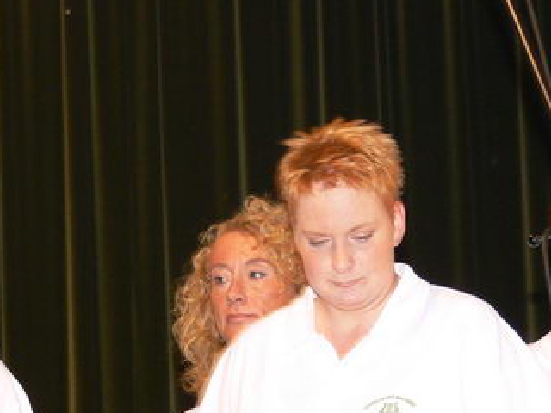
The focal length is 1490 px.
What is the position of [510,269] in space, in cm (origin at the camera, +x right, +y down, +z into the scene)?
(84, 22, 532)

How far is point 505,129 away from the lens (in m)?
5.40

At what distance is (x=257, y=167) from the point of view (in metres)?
5.10

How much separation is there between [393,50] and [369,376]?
2.81 metres

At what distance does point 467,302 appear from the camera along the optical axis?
2.69 m

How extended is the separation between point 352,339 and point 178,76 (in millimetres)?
2474

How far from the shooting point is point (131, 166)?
4995mm

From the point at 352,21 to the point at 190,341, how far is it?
69.5 inches

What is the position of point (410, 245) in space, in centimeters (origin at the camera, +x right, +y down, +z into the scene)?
(48, 14, 526)

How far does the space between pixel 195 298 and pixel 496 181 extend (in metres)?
1.78

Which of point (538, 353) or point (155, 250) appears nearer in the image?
point (538, 353)

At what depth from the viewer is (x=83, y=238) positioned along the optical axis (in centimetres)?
493

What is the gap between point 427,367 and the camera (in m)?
2.62

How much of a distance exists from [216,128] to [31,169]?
24.7 inches

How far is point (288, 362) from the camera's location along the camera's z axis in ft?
9.10

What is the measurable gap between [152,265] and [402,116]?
1.05 metres

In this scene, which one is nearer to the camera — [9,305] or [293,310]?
[293,310]

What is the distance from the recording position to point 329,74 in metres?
5.26

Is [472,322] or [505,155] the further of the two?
[505,155]

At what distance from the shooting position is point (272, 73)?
5182mm

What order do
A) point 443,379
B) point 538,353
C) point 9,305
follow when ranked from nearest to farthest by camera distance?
point 443,379 → point 538,353 → point 9,305

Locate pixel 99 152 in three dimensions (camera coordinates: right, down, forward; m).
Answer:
(-0.58, -0.18, 4.95)

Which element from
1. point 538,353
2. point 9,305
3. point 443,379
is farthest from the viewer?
point 9,305
